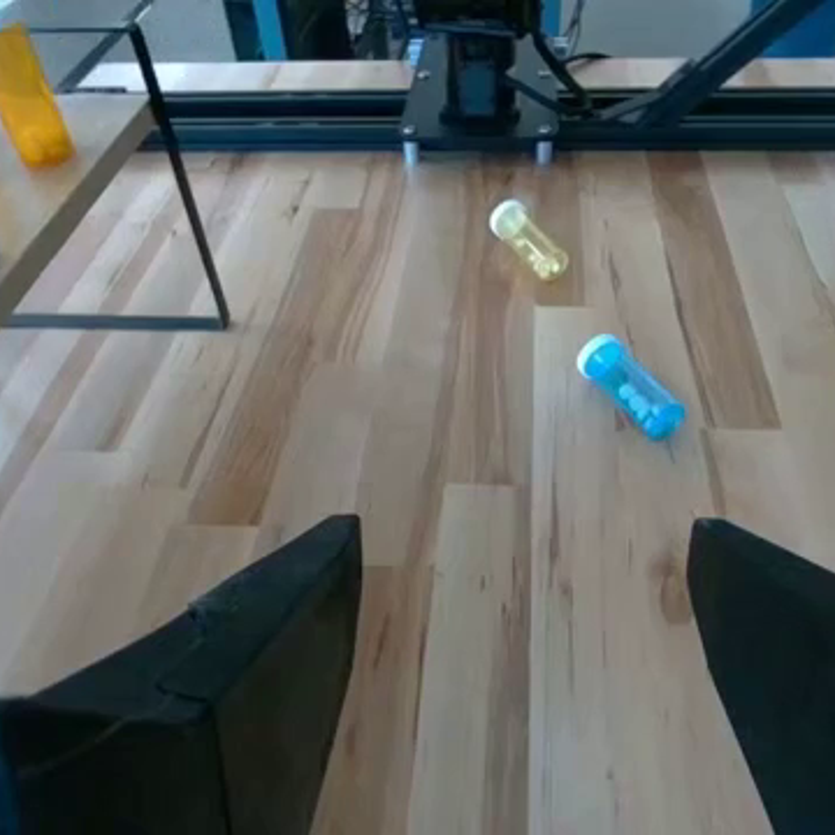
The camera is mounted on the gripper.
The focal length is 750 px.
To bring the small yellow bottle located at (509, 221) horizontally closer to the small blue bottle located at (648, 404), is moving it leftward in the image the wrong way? yes
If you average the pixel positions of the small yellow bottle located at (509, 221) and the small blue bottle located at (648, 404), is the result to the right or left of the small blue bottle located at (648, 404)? left
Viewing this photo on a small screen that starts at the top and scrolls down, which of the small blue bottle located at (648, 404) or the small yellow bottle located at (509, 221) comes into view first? the small yellow bottle
